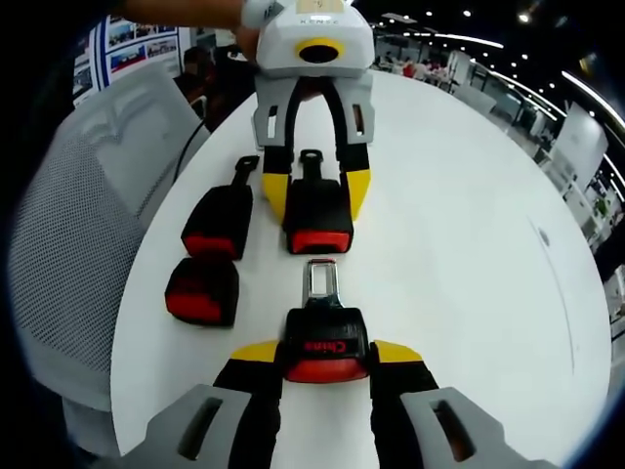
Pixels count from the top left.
- true distance pixel [193, 121] to pixel [312, 289]: 35.3 centimetres.
- distance from camera to pixel [197, 355]: 12.0 centimetres.
- real distance pixel [276, 65] to pixel [375, 263]: 18.0 centimetres.
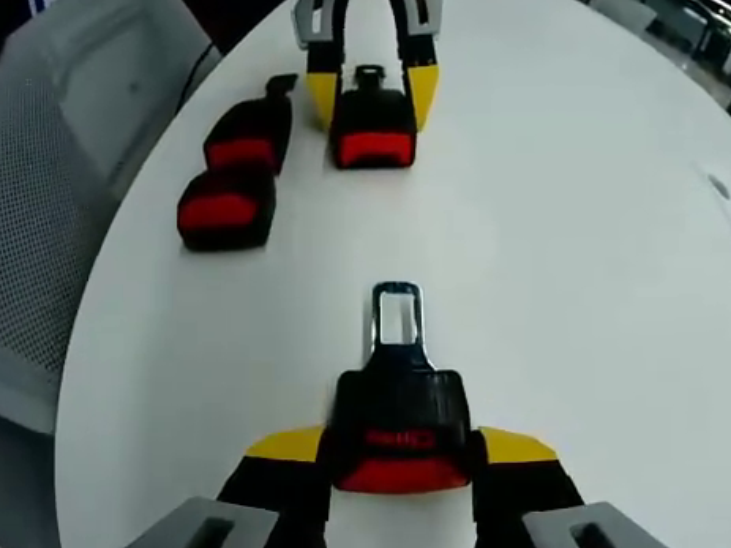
- true distance pixel [444, 37] to pixel [114, 253]: 45.3 centimetres.
- distance from camera to pixel [114, 253]: 18.3 centimetres.
- real distance pixel [201, 73] to pixel [341, 360]: 39.7 centimetres.
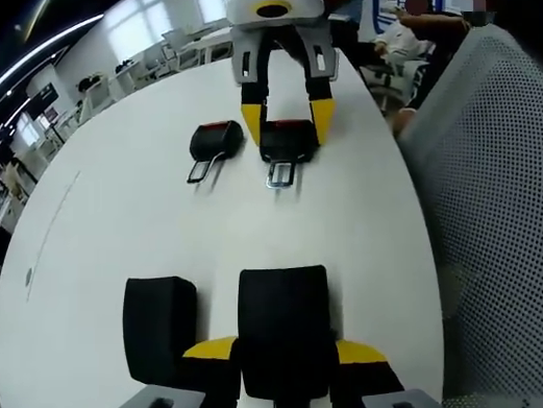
- true distance pixel [419, 123] to pixel [210, 77]: 43.2 centimetres.
- distance from camera to pixel [419, 123]: 19.3 centimetres.
- real distance pixel [310, 113] to pixel [352, 304]: 22.7 centimetres.
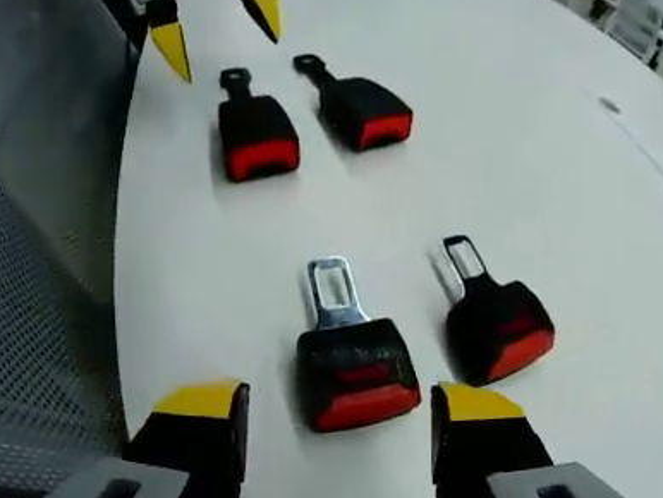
- true distance pixel [182, 332] to pixel [632, 299]: 32.1 centimetres.
- distance from camera to pixel [182, 332]: 18.1 centimetres.
- real distance pixel [270, 478] to pixel [124, 206]: 19.2 centimetres.
